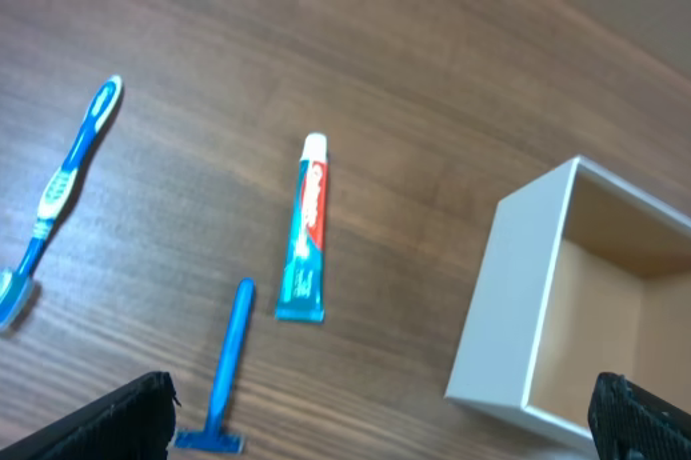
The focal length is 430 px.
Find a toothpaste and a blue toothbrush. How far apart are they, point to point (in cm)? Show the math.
Toothpaste: at (299, 307), depth ~ 31.3 cm
Blue toothbrush: at (3, 294), depth ~ 25.1 cm
Difference in the image plane ~ 16.3 cm
Depth difference = 31.3 - 25.1 = 6.2 cm
Straight-line distance = sqrt(difference in the image plane**2 + depth difference**2) = sqrt(16.3**2 + 6.2**2) = 17.4 cm
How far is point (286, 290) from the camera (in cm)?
31.3
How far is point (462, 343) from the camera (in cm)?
35.1
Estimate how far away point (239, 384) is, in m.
0.295
